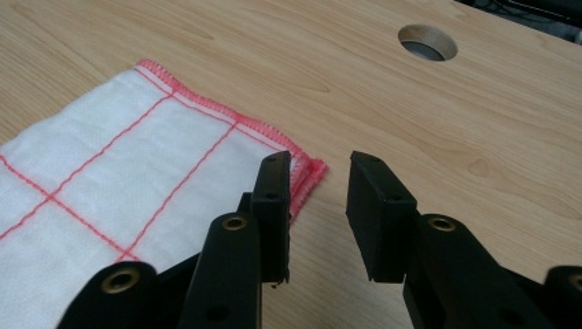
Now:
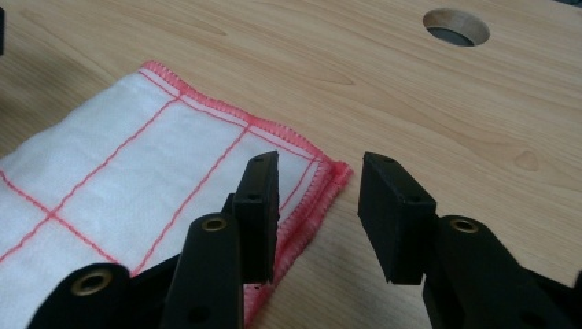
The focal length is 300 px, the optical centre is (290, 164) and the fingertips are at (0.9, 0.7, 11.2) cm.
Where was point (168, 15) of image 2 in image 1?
[161, 16]
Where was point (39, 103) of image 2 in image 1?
[29, 96]
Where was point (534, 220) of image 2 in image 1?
[480, 220]
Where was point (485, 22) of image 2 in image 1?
[454, 39]
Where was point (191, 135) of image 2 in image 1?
[182, 129]
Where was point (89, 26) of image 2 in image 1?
[81, 23]
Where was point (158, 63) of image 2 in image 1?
[153, 62]
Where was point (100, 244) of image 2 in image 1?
[96, 225]
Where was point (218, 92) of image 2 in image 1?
[204, 92]
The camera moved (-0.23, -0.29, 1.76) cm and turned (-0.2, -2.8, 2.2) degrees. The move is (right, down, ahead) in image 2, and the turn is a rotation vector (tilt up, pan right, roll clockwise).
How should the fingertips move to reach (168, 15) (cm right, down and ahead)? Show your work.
Match in image 1: (161, 16)
Lens distortion: small
Corrected for the turn = (161, 16) rotated by (0.2, 2.8, -2.2) degrees = (172, 22)
Disparity in y = 22 − 15 = 7 px, too small to triangulate
Depth ≈ 22.2 cm
Right of the camera ≈ -9.2 cm
Down from the camera ≈ -11.1 cm
Offset = (right, down, depth) − fingertips = (-9.2, -11.1, 22.2) − (0.9, 0.7, 11.2) = (-10.1, -11.8, 11.0) cm
Would the fingertips close on that exact spot? no
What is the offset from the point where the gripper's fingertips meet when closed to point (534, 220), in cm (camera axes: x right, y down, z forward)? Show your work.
Match in image 1: (480, 220)
Lens distortion: small
Corrected for the turn = (480, 220) rotated by (0.2, 2.8, -2.2) degrees = (503, 213)
Disparity in x = 503 − 534 = -31 px
Pixels from centre = 503 − 290 = 213 px
Depth = (focal length × move right − pixels from centre × move ahead) / disparity = (300 × (-0.23) − 213 × 1.76) / (-31) = (-69 − 374.88) / (-31) = -443.88 / (-31) = 14.3 cm
Right of the camera ≈ 11.8 cm
Down from the camera ≈ 2.7 cm
Offset = (right, down, depth) − fingertips = (11.8, 2.7, 14.3) − (0.9, 0.7, 11.2) = (10.9, 2.0, 3.1) cm
Would the fingertips close on that exact spot? no
